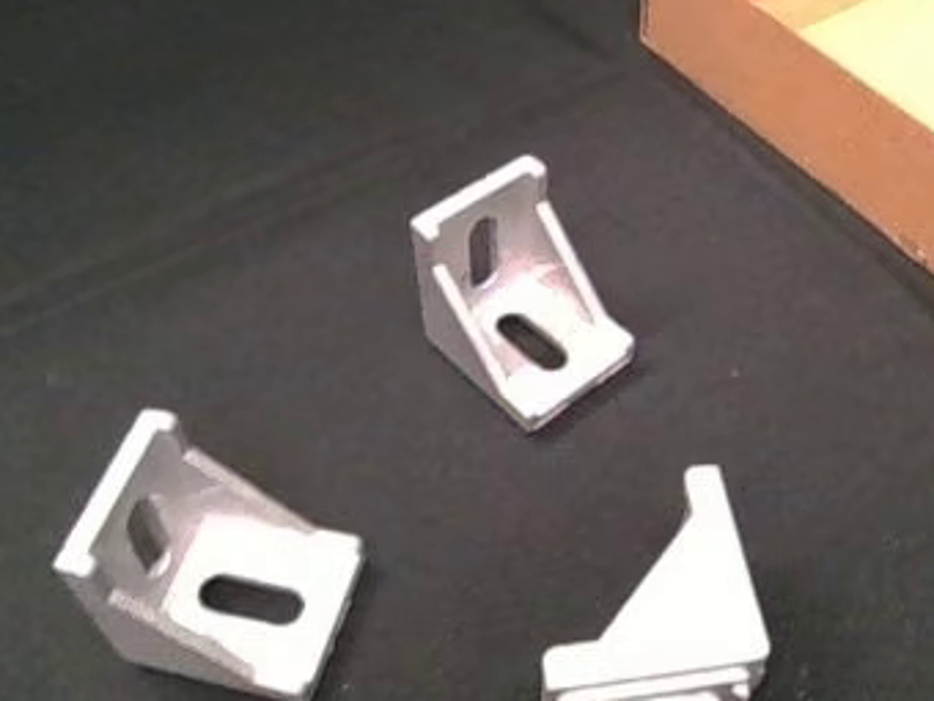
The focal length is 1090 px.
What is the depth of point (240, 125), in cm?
31.7
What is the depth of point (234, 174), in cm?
30.5
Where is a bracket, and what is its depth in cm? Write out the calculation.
Position in the image: (204, 581)
Endpoints: (88, 500), (330, 642)
Apparent size = sqrt((330 - 88)^2 + (642 - 500)^2) = 281 px
True size: about 5.5 cm
Distance = focal length * true size / apparent size = 1090 * 5.5 / 281 = 21.3 cm
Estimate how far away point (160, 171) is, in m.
0.304
